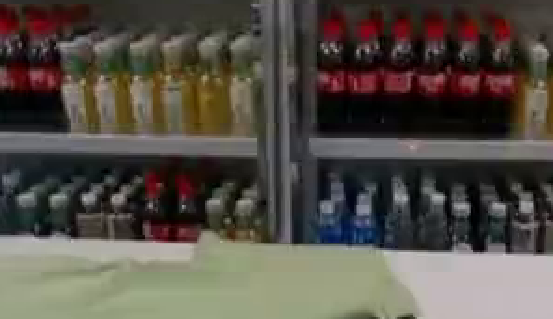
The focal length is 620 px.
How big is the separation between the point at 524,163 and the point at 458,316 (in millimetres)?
1103

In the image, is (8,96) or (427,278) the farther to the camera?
(8,96)

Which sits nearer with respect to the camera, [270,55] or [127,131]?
[270,55]

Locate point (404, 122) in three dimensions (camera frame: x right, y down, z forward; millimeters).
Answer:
(279, -80, 1318)

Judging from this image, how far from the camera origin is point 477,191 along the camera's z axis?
1419 mm

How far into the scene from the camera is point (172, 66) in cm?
137.4

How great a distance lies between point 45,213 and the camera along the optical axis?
1.509 metres

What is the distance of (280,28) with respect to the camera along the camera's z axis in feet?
3.949

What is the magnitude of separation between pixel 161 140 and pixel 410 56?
558mm

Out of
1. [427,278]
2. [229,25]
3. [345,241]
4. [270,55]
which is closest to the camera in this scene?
[427,278]

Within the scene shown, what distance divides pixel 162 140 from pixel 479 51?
2.281 ft

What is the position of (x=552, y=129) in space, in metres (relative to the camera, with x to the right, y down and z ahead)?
(0.585, -0.066, 1.249)

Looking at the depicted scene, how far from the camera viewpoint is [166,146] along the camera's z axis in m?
1.376

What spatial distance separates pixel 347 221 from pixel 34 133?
2.291 ft

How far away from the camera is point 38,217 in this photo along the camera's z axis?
4.924 feet

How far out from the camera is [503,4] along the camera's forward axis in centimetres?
148.6

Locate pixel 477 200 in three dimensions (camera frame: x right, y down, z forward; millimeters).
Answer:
(472, 95, 1398)

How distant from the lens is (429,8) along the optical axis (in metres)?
1.505

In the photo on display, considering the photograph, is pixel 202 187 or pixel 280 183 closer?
pixel 280 183

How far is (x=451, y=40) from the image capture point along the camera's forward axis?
4.222 feet

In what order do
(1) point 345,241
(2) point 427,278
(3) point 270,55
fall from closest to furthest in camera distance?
(2) point 427,278 → (3) point 270,55 → (1) point 345,241

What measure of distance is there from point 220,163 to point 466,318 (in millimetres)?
1152

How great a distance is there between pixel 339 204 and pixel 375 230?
4.07 inches
